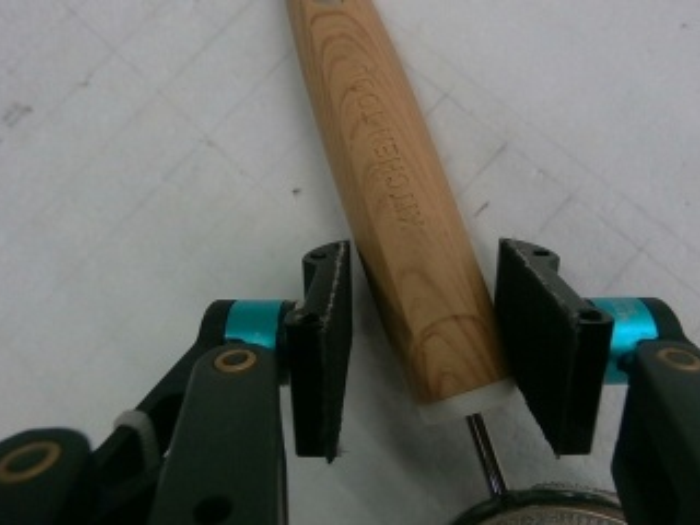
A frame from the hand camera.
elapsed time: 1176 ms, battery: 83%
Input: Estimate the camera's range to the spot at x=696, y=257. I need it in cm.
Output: 10.0 cm
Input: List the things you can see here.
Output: A kitchen tool with a wood-look handle and a thin metal rod, part of a round metal mesh piece, a gripper, and a pale surface.
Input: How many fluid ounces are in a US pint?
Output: There are 16 US fluid ounces in a US pint.
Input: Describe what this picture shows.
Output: A two-jawed gripper is positioned around the wood-patterned handle of a kitchen tool on a pale, scuffed surface.
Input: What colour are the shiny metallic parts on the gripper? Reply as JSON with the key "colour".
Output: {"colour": "teal"}
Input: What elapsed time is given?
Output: 1176 ms
